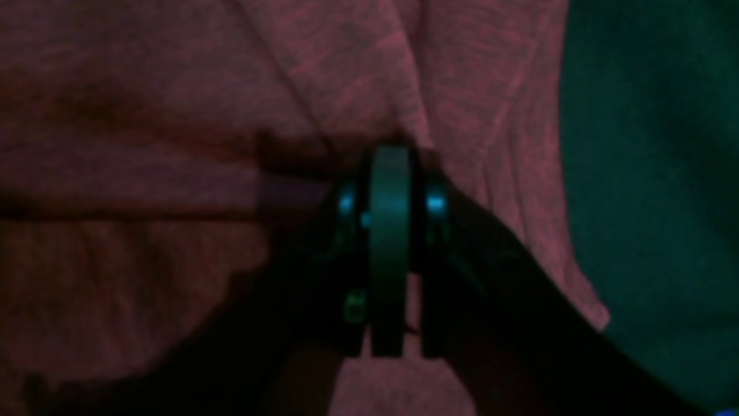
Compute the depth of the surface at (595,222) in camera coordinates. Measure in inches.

6 inches

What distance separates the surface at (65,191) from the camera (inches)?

5 inches

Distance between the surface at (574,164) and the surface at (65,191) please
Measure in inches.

5 inches

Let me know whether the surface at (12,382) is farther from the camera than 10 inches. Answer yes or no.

No

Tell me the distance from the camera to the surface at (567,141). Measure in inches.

5 inches

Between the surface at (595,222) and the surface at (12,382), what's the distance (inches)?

7 inches

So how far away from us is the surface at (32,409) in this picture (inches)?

5 inches

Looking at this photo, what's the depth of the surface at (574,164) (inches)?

6 inches

